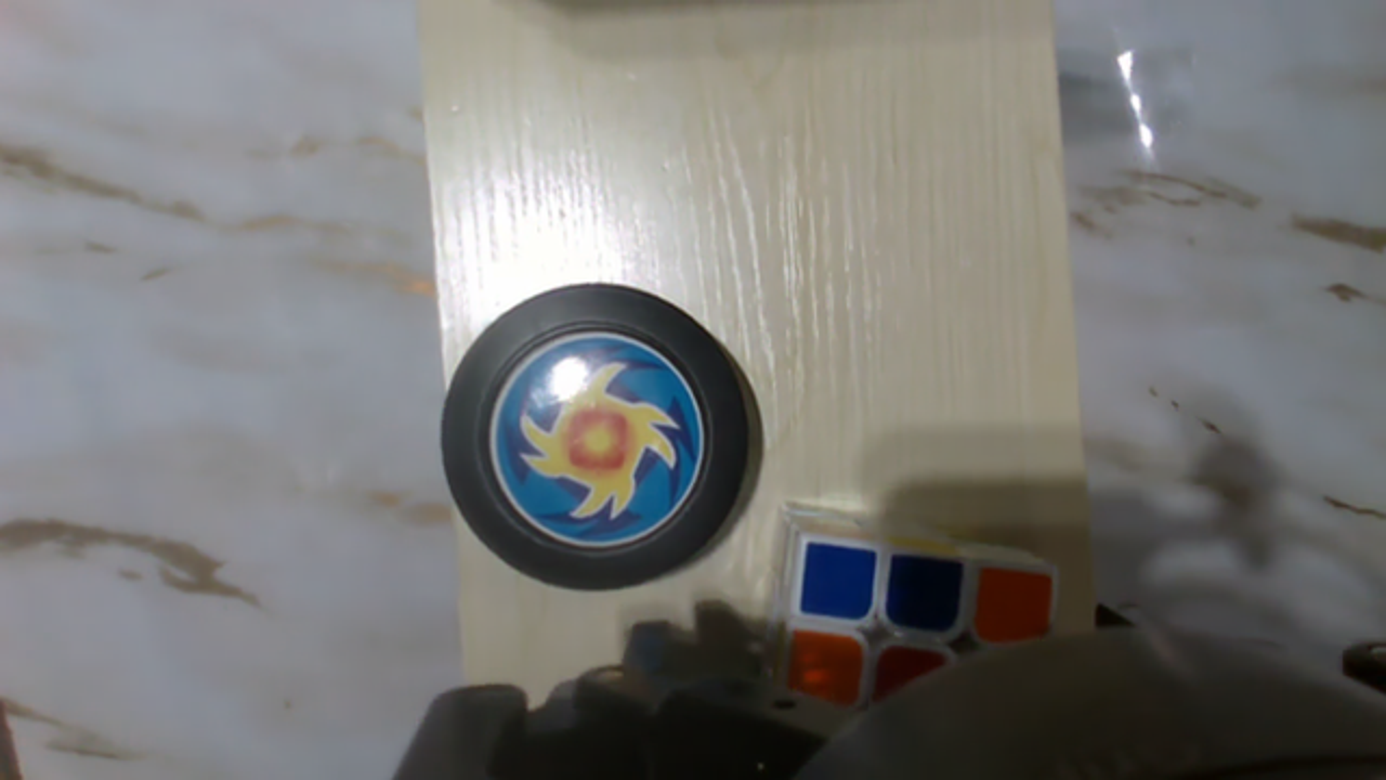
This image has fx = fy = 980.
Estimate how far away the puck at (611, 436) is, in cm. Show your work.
Real size ≈ 7.3 cm
Edges: (442, 436), (750, 436)
Size in the image = 750 - 442 = 308 px
Depth = focal length * real size / size in the image = 980 * 7.3 / 308 = 23.2 cm
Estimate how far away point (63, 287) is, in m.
0.388
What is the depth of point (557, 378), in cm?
23.0
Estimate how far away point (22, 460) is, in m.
0.387
